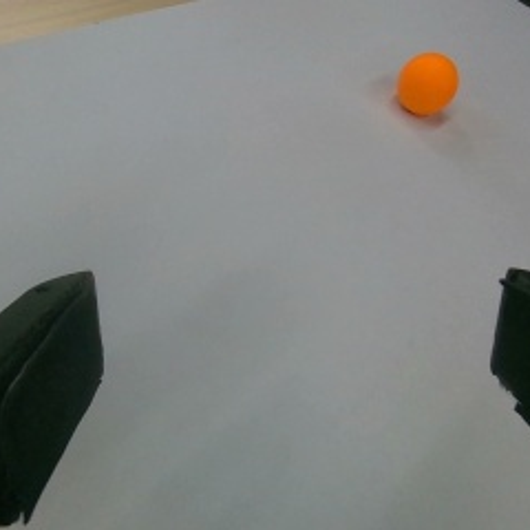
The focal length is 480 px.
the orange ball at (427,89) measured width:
3.8 cm
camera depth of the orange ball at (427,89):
31.5 cm
